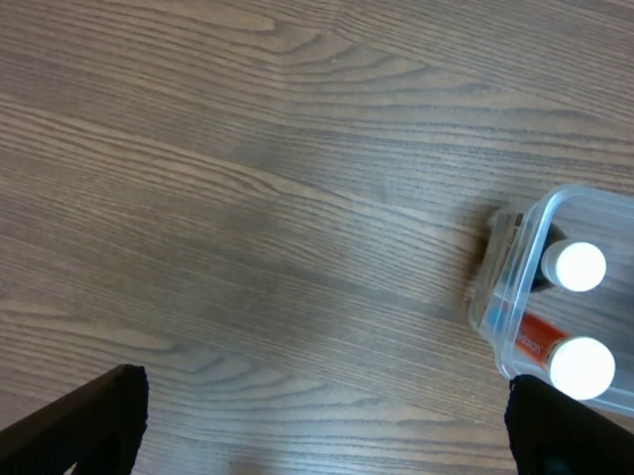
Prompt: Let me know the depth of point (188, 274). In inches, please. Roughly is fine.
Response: Around 14 inches.

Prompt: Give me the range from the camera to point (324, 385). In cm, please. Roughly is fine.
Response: Roughly 37 centimetres from the viewpoint.

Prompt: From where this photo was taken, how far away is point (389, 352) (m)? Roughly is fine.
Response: 0.37 metres from the camera.

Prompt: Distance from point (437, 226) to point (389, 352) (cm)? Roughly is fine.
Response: Straight line: 12 centimetres.

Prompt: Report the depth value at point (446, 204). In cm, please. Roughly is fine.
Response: It's roughly 36 centimetres from the lens.

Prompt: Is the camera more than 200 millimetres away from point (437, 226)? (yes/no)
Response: Yes.

